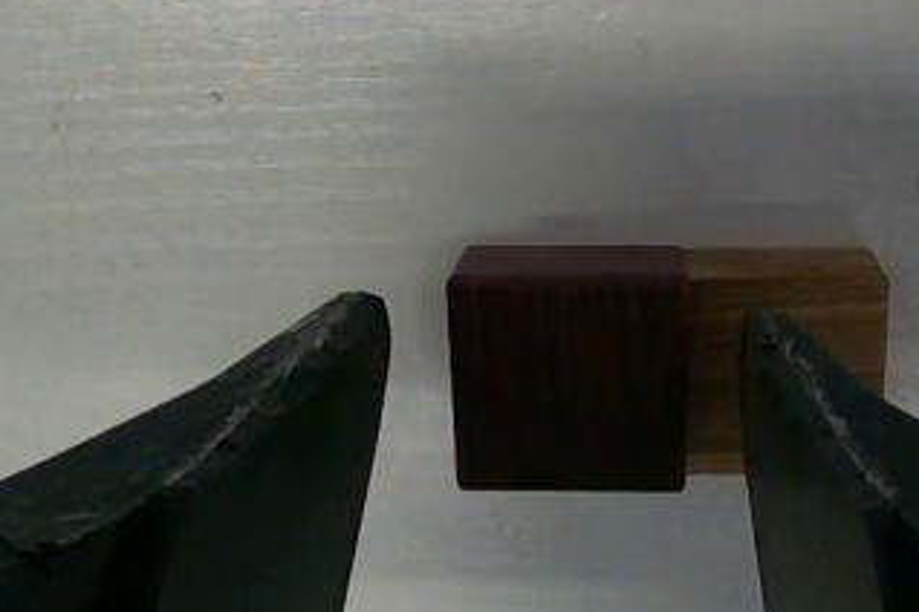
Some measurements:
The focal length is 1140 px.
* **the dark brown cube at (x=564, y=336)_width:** 3.0 cm
